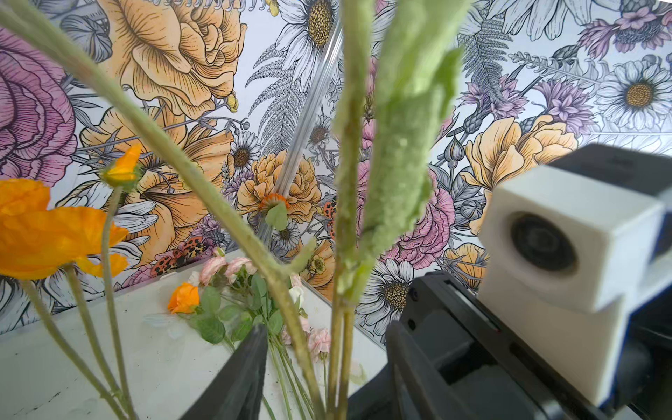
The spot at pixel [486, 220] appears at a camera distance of 9.1 cm.
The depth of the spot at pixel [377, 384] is 9.3 cm.
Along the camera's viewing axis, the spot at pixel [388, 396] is 9.1 cm out.
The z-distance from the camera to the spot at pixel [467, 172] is 61.7 cm.
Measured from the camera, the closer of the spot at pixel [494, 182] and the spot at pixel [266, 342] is the spot at pixel [266, 342].
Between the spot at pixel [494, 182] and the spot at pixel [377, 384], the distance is 64.8 cm.
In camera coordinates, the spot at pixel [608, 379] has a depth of 8.1 cm.
